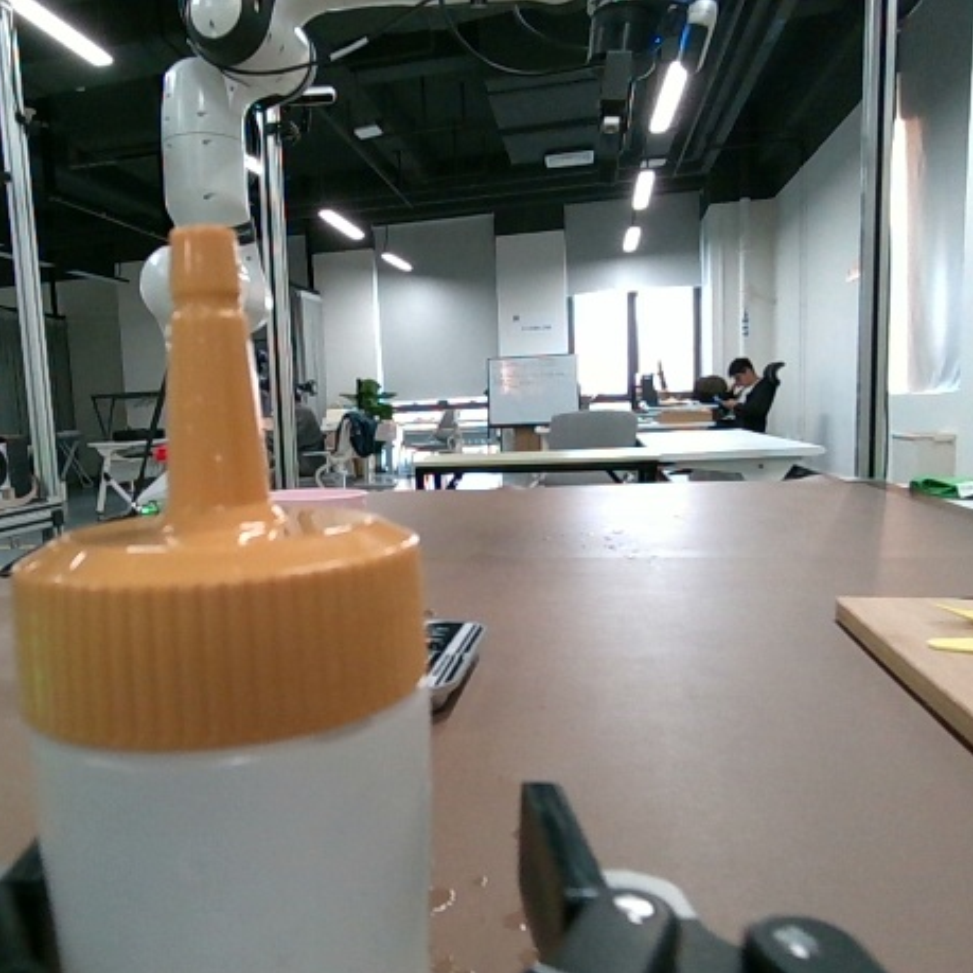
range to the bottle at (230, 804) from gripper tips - 8.2 centimeters
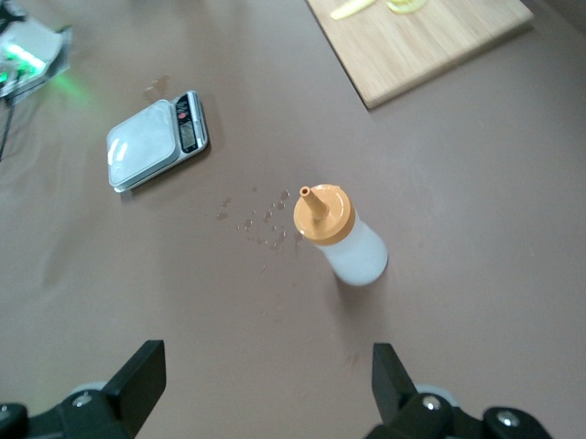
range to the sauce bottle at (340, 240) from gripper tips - 16.5 centimeters
